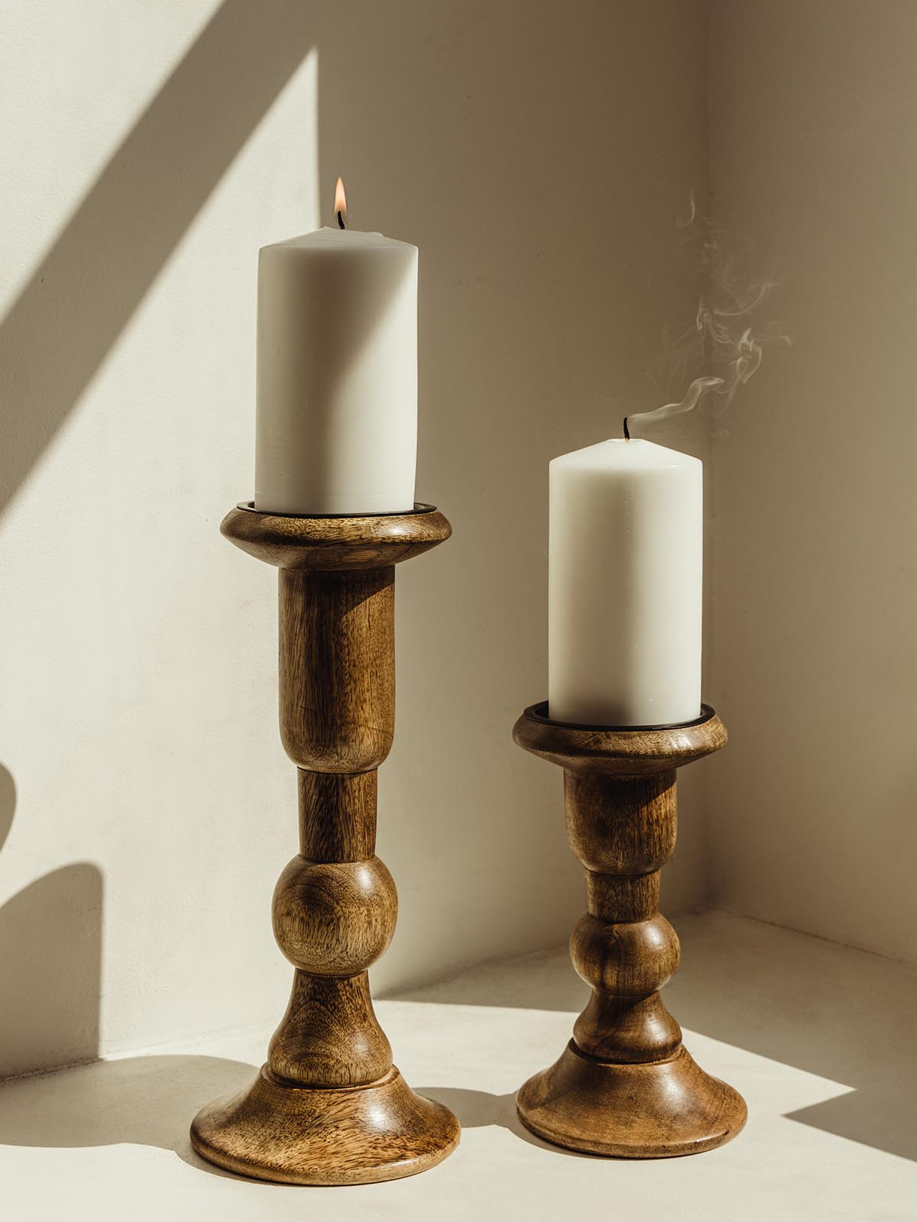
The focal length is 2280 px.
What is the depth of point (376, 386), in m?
0.999
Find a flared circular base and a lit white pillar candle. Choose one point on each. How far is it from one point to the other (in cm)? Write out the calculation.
Flared circular base: pixel (325, 1132), depth ≈ 102.5 cm
Lit white pillar candle: pixel (338, 373), depth ≈ 99.3 cm
Offset in the image plane ≈ 33.8 cm
Depth offset = 102.5 − 99.3 = 3.2 cm
Distance = √(offset in the image plane² + depth offset²) = √(33.8² + 3.2²) = 34.0 cm
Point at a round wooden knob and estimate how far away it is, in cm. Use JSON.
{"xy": [334, 914], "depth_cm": 101.9}
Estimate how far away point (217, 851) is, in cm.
120.7
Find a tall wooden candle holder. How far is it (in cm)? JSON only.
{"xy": [333, 867], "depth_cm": 103.0}
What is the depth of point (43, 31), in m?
1.103
